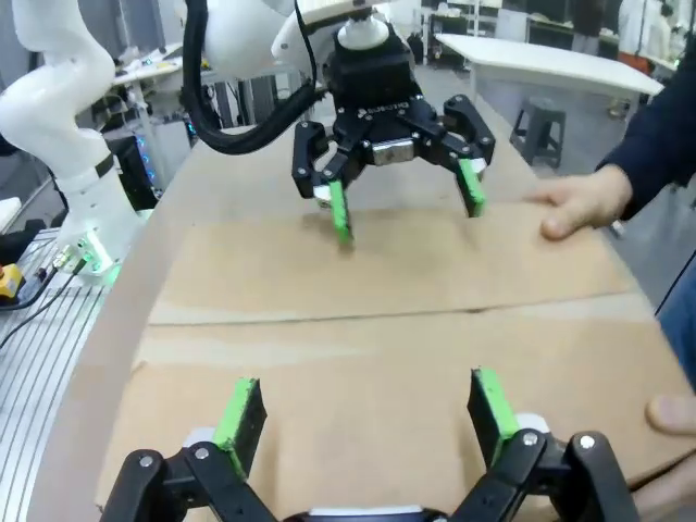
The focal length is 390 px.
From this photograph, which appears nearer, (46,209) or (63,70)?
(63,70)

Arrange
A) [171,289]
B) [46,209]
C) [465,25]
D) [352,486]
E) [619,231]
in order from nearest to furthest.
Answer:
[352,486]
[171,289]
[619,231]
[46,209]
[465,25]

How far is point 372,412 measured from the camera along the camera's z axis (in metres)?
0.187

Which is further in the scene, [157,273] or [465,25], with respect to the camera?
[465,25]

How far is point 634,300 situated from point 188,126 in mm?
2281

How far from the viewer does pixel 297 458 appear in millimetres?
171

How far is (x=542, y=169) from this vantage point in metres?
2.243

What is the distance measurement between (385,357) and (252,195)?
1.310ft

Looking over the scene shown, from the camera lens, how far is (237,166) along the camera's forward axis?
616mm

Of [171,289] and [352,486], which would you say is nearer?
[352,486]

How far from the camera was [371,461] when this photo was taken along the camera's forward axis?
0.547ft

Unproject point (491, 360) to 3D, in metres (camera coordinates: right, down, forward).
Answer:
(0.076, 0.050, 0.204)

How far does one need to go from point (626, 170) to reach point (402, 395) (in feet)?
0.979

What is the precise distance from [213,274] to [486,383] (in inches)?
8.38

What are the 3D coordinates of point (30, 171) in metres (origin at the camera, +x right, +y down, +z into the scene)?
(-3.127, -0.951, 2.828)

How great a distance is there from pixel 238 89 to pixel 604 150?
2608mm

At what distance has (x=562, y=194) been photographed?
311 millimetres

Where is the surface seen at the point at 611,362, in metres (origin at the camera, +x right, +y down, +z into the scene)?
(0.150, 0.054, 0.191)

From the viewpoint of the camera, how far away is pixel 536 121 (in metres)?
2.108

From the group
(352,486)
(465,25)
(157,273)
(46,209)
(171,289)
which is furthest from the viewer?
(465,25)

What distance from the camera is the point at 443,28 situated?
12.748 ft

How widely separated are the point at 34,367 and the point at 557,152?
2.633 m

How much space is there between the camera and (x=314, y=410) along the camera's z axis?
0.624 feet
